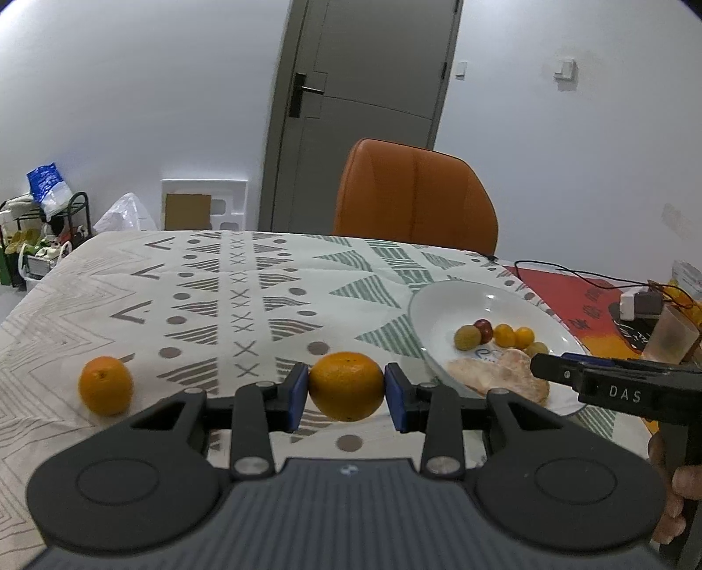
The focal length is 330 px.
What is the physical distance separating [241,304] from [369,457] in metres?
0.195

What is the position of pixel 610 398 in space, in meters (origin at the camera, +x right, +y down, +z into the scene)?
(0.149, 0.060, 0.133)

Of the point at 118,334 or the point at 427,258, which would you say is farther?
the point at 427,258

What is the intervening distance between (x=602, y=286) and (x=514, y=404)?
784 millimetres

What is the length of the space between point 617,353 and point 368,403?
48.0cm

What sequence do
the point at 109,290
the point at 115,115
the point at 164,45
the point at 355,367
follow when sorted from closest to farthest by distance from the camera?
1. the point at 355,367
2. the point at 109,290
3. the point at 164,45
4. the point at 115,115

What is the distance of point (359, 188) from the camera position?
0.681 m

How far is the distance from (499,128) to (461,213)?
2.159 feet

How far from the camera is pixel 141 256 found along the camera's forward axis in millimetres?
361

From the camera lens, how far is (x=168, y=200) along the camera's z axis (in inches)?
55.41

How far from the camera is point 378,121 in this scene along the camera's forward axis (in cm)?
152.4

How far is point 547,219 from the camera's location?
959 millimetres

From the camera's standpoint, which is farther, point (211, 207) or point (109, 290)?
point (211, 207)

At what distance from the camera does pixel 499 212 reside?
47.28 inches

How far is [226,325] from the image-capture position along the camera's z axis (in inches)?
10.90

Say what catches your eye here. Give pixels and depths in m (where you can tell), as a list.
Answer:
- white plate [434,302]: 0.331 m
- plastic cup [671,333]

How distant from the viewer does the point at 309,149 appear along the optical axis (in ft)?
4.994

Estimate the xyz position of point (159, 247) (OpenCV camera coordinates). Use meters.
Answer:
(-0.258, -0.062, 0.390)
